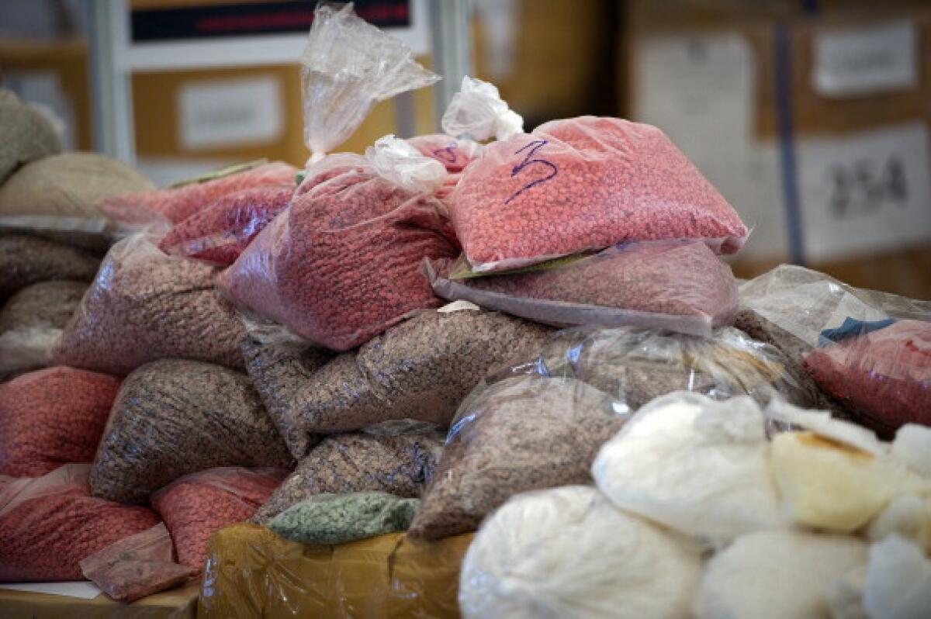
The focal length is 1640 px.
(1) Give me the longest visible dimension of the white label on box at pixel 231,112. (Unit: metres)
Solution: 0.19 meters
(2) depth from camera for the white label on box at pixel 231,112
(Unit: metres)
Solution: 3.08 meters
